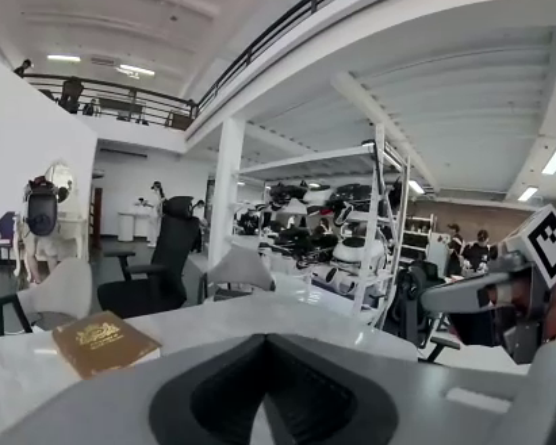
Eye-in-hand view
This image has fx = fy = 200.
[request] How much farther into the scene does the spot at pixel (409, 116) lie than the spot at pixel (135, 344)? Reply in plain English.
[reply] The spot at pixel (409, 116) sits 203 centimeters further back.
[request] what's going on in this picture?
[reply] a gripper is over a pale table in a big workshop-like room with office chairs, cluttered shelves, a few people in the background and an upper level with a railing.
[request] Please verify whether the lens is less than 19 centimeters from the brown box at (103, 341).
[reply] No
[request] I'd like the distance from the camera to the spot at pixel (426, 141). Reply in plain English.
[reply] 285 centimeters, roughly.
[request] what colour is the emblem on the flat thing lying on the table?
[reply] gold
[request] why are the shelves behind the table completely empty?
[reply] they aren't empty, they're packed with lots of black, white and grey items.
